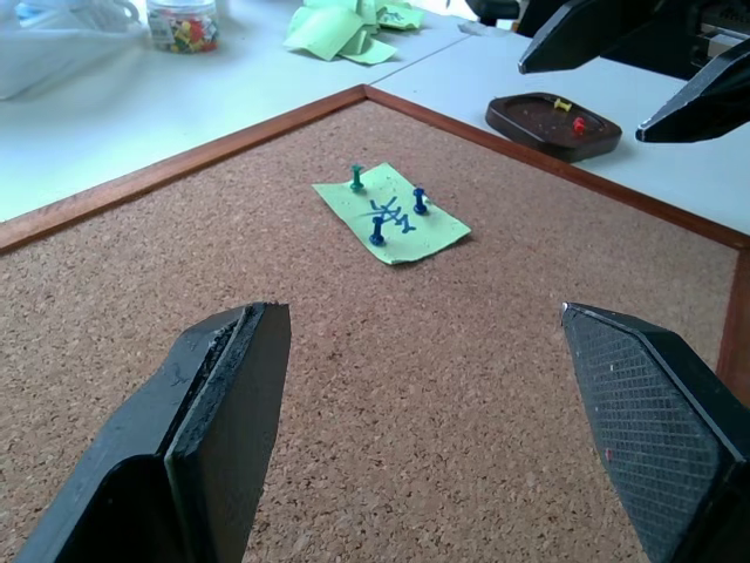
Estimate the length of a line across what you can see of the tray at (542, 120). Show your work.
True size ≈ 10.1 cm
Opposite edges: (491, 100), (613, 149)
Size in the image = √((613 - 491)² + (149 - 100)²) = 131 px
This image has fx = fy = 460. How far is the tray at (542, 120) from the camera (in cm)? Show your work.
Depth = focal length · true size / size in the image = 460 · 10.1 / 131 = 35.5 cm
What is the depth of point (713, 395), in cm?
6.6
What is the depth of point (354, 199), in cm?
24.9
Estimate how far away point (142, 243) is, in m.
0.21
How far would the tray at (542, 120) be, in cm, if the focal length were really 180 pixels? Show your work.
Depth = focal length · true size / size in the image = 180 · 10.1 / 131 = 13.9 cm
